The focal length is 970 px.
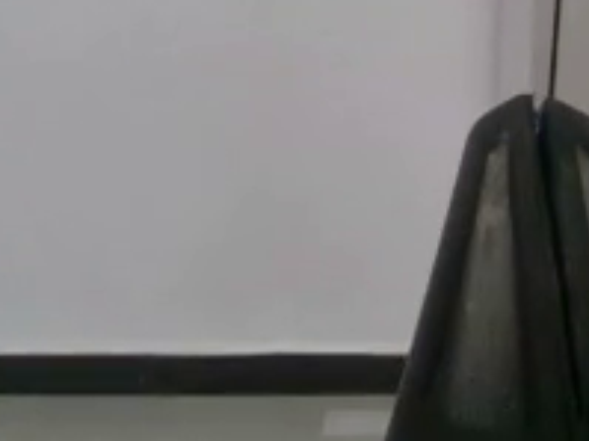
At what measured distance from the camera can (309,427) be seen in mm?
1144

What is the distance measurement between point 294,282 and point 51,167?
0.27 metres

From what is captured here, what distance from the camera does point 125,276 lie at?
1.07 m

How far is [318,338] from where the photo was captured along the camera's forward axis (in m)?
1.12

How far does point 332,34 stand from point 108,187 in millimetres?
294

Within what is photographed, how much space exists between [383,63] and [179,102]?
19.2 cm

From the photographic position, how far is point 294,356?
113.4 cm

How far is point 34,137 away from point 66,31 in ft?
0.43

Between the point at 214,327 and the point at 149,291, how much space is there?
85mm

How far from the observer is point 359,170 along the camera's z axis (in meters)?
0.93

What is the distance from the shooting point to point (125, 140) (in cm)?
93.9

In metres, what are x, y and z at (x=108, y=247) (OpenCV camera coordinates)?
(-0.189, 0.027, 1.044)

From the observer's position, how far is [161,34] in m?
0.85

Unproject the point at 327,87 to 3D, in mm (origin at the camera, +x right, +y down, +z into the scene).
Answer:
(29, -118, 865)

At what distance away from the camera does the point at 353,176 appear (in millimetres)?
935

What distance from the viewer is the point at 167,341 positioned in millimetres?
1147

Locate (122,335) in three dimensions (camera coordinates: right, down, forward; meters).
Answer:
(-0.190, 0.130, 1.146)
